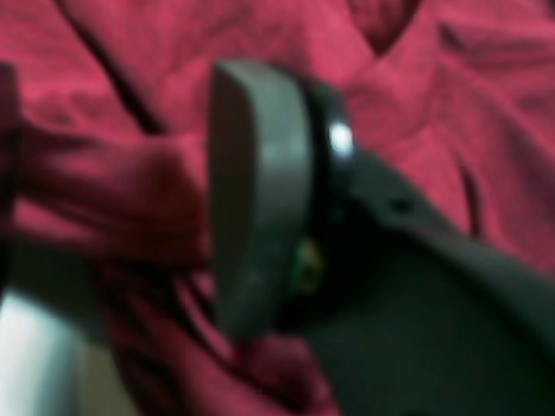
camera to the point at <8, 322> longer than camera to the point at <517, 151>?
A) No
B) Yes
-> A) No
Using depth, how far is the point at <517, 151> from the point at <100, 16>?
A) 7.0 inches
B) 14.3 inches
C) 4.9 inches
D) 10.0 inches
-> C) 4.9 inches
The point at <143, 403> or the point at <399, 367>, which one's closer?
A) the point at <143, 403>
B) the point at <399, 367>
-> B) the point at <399, 367>
From the camera's point of view, which is nearer: the point at <100, 16> or the point at <436, 338>?
A) the point at <436, 338>
B) the point at <100, 16>
-> A) the point at <436, 338>
From this vantage point, how far off is the point at <55, 221>?
A) 5.2 inches
B) 3.6 inches
-> A) 5.2 inches
Next, the distance between the point at <399, 367> and the point at <436, 338>. Report lengths in inches.
-> 0.3 inches
What is the distance between the point at <143, 403> and the point at <8, 322>, measured point to point?
A) 2.9 inches
B) 5.9 inches
C) 1.4 inches
-> C) 1.4 inches
